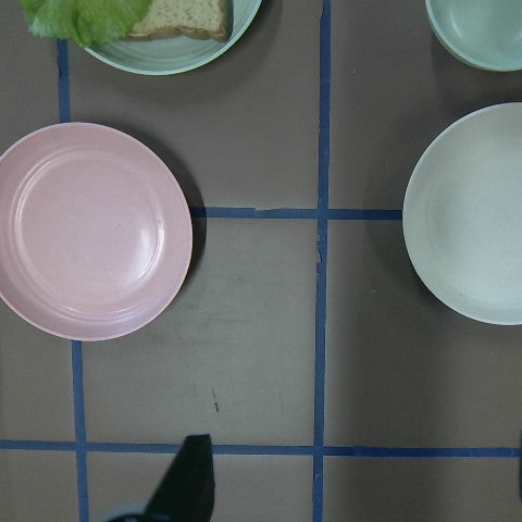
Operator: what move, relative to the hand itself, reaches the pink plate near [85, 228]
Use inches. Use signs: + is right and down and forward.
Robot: (-9.6, -2.1, 13.1)
